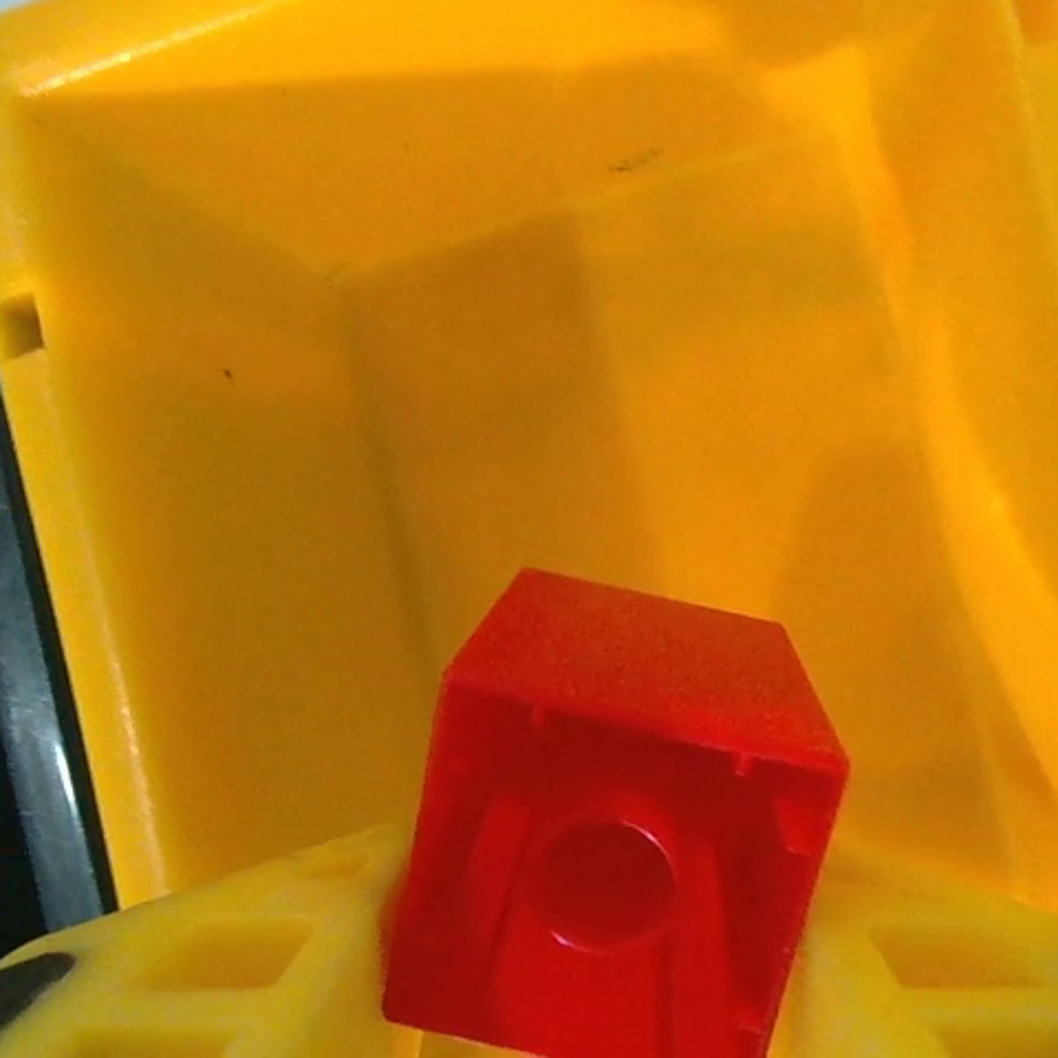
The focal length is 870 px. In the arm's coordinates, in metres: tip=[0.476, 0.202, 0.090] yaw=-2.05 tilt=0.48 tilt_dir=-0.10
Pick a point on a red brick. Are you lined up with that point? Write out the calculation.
Red brick: pixel (622, 816)
Going straight down, the gripper lands at: (593, 871)
Error right in the picture ≈ 0.007 m
Error up in the picture ≈ 0.013 m
Picture right, in the arm's axes = (cos(yaw), sin(yaw)) = (cos(-2.05), sin(-2.05)) = (-0.461, -0.887)
Picture up, in the arm's axes = (-sin(yaw), cos(yaw)) = (0.887, -0.461)
Move = error right × picture right + error up × picture up = 0.007 × (-0.461, -0.887) + 0.013 × (0.887, -0.461) = (0.008, -0.012) m
Goal = tip + move = (0.476, 0.202) + (0.008, -0.012) = (0.484, 0.190) m
Length of the move = √(0.008² + (-0.012)²) = 0.014 m
Lined up (within 0.02 m)? 0.014 < 0.02, so yes
